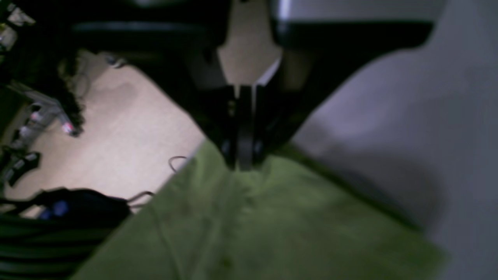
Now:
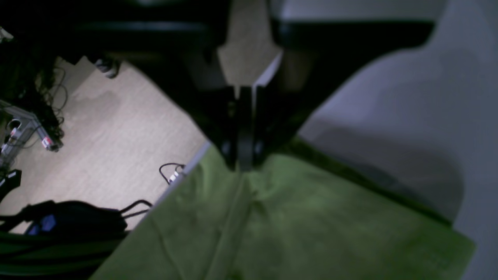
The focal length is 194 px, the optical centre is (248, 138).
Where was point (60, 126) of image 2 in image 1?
[81, 113]
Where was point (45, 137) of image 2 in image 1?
[66, 123]
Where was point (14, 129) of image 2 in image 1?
[34, 113]
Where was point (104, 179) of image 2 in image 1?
[118, 167]
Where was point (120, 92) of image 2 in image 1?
[137, 84]
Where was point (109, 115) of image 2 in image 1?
[126, 106]
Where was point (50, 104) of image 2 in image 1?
[72, 91]
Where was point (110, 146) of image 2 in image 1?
[126, 136]
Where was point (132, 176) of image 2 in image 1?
[144, 165]
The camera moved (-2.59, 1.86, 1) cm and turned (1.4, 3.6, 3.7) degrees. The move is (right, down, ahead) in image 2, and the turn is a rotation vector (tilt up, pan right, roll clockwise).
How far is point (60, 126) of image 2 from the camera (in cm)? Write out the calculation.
Same point in image 1: (81, 113)
Lens distortion: too large to triangulate
Depth by eye ≈ 132.6 cm
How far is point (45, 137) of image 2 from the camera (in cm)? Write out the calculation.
Same point in image 1: (66, 123)
Lens distortion: too large to triangulate
Depth by eye ≈ 123.5 cm
